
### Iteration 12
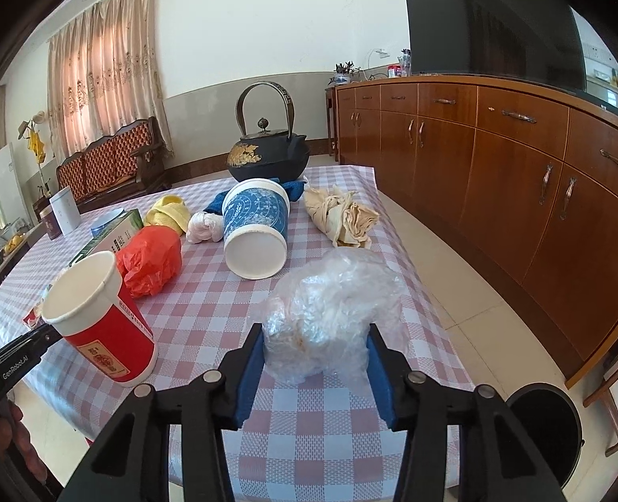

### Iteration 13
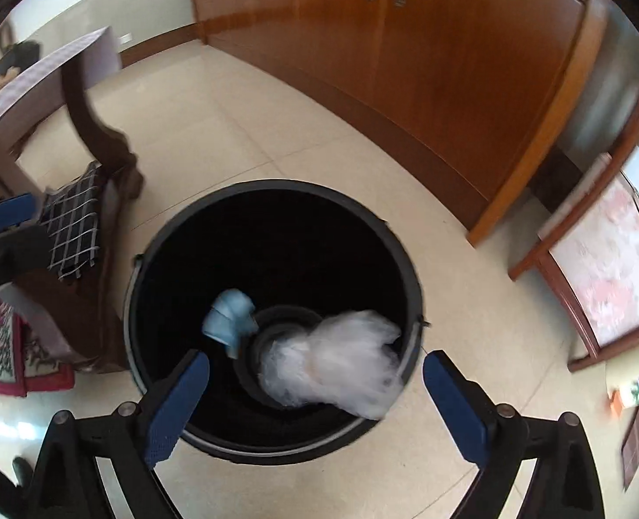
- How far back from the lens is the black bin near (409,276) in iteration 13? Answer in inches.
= 8.2
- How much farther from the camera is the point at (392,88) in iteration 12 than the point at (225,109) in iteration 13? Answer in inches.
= 11.7
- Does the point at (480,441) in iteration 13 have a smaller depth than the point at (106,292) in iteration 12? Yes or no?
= Yes.
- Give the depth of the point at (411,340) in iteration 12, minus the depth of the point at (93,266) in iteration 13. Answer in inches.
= -8.5
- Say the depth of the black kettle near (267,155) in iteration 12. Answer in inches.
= 14.1
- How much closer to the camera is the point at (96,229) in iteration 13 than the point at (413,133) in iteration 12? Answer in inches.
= 26.2
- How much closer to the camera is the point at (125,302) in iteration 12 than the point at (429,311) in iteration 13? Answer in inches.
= 13.0
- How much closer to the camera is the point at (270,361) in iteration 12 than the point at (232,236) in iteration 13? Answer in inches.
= 7.2
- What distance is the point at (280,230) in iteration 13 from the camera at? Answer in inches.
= 11.8
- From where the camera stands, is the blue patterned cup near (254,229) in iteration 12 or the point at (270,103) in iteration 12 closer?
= blue patterned cup near (254,229) in iteration 12
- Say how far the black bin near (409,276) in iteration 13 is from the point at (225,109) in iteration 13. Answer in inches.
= 35.1
